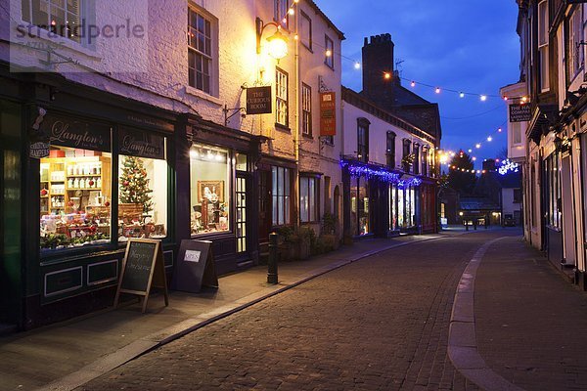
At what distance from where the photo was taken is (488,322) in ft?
25.0

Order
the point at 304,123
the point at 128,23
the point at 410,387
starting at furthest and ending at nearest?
the point at 304,123, the point at 128,23, the point at 410,387

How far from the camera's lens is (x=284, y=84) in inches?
659

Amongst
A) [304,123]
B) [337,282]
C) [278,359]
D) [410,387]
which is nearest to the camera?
[410,387]

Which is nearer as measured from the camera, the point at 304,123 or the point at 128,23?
the point at 128,23

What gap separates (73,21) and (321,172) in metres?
12.8

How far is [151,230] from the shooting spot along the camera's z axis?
407 inches

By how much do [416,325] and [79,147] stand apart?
582 cm

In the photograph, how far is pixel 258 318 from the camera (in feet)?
26.9

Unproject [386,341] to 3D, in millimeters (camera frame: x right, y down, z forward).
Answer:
(1199, 1877, 6785)

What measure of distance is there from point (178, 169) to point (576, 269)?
27.1 ft

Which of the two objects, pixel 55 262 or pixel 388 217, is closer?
pixel 55 262

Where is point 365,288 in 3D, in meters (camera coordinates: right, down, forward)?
(1.50, 1.95, 11.03)

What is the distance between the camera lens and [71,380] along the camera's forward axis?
5289 mm

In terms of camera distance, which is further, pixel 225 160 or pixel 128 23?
pixel 225 160

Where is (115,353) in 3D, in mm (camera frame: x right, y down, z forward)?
(-2076, 1847, 6180)

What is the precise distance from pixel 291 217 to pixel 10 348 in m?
11.9

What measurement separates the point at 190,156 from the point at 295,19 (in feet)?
27.4

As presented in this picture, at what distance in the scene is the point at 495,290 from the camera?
10.3m

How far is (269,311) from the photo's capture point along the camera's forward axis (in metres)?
8.73

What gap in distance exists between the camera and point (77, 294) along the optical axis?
26.0 feet

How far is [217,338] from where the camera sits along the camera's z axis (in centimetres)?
698

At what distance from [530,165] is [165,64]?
16.4 m
